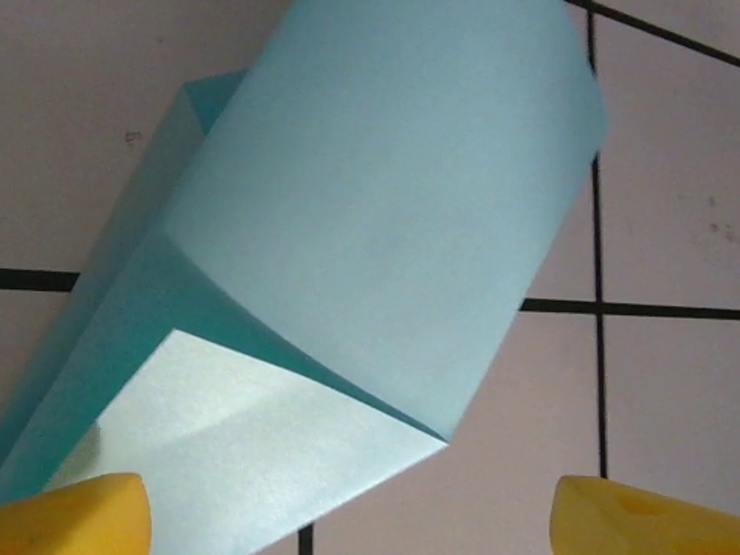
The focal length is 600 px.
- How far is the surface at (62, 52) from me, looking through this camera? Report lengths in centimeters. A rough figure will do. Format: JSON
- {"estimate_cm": 12}
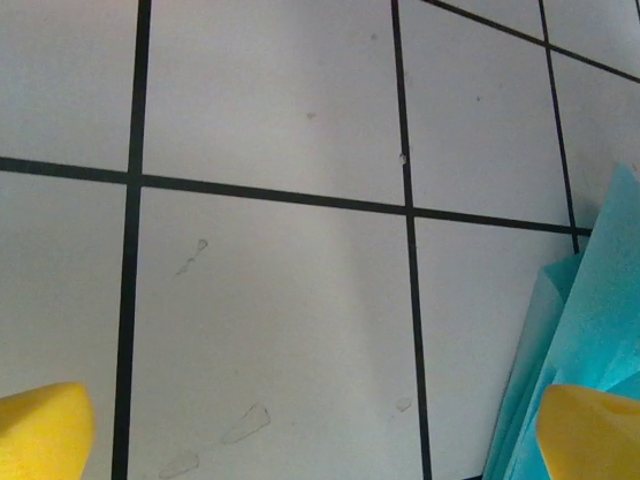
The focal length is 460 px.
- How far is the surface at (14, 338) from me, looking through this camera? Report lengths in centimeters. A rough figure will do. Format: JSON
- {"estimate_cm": 11}
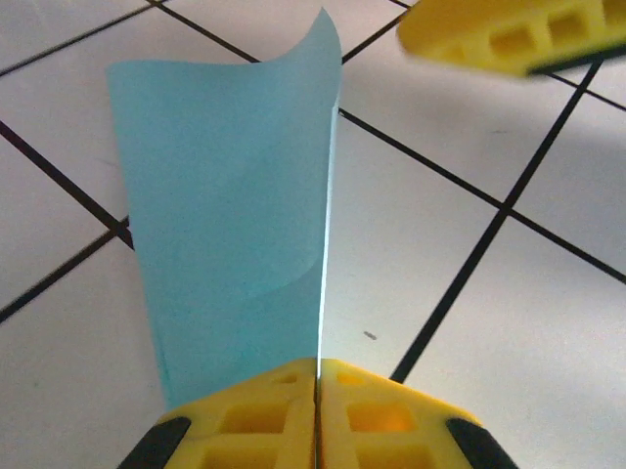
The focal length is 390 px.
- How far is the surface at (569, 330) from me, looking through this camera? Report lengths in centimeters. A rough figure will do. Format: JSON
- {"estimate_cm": 12}
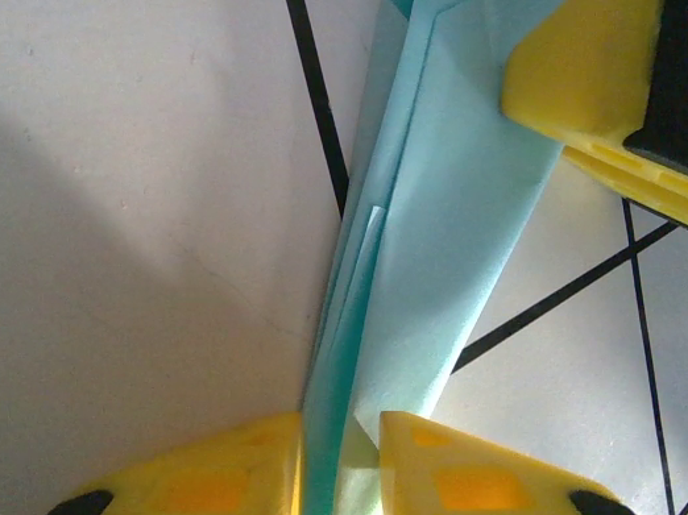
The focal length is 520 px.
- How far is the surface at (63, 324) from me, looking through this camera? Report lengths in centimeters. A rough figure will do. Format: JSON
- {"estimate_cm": 7}
